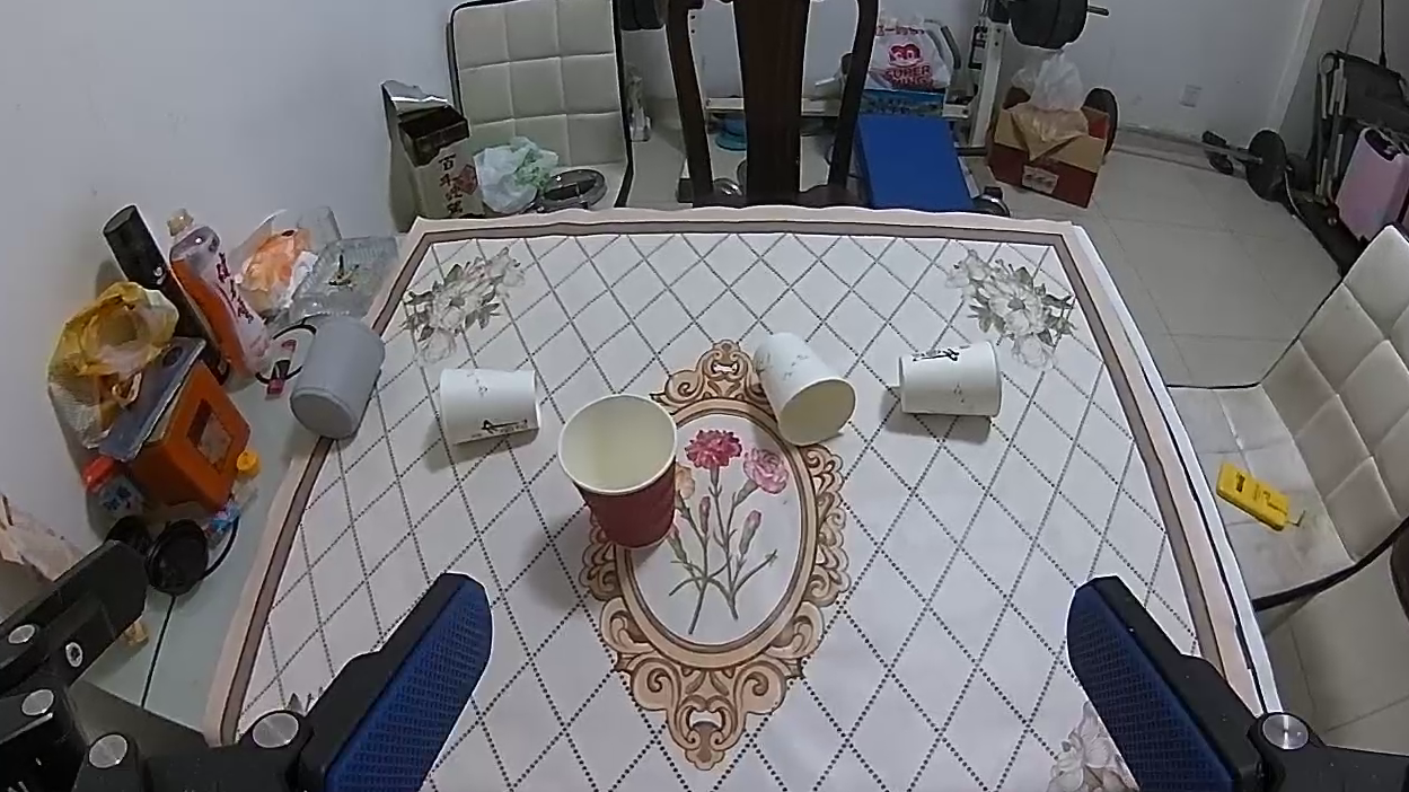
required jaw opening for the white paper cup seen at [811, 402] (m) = 0.061
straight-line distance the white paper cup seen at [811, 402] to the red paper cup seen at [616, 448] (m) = 0.180
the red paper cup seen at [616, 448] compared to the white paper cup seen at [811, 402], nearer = red paper cup
